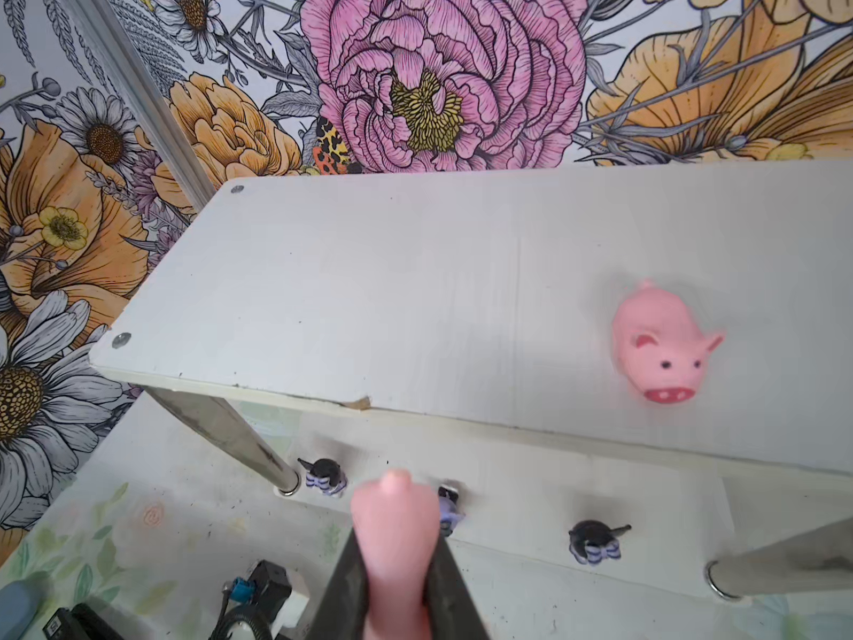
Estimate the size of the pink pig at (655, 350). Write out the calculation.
Real span ≈ 3.6 cm
Opposite edges: (631, 382), (688, 310)
Apparent span = √((688 - 631)² + (382 - 310)²) = 92 px
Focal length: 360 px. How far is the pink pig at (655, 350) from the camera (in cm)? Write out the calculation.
Depth = focal length × real span / apparent span = 360 × 3.6 / 92 = 14.1 cm
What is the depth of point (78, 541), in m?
0.524
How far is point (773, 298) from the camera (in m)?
0.176
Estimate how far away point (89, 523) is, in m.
0.537
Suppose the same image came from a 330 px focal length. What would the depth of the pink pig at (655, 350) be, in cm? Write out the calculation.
Depth = focal length × real span / apparent span = 330 × 3.6 / 92 = 12.9 cm
